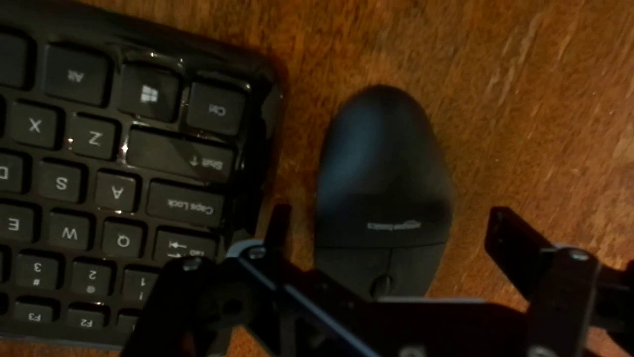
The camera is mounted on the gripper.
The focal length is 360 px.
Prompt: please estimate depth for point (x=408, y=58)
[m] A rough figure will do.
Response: 0.15 meters.

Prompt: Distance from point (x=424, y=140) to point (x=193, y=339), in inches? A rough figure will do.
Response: 4 inches.

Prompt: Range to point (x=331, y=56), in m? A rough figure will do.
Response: 0.15 meters.

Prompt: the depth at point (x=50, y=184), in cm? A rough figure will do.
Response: 13 centimeters.

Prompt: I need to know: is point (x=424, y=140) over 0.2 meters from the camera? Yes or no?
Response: No.

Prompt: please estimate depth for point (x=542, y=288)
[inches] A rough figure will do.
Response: 4 inches.

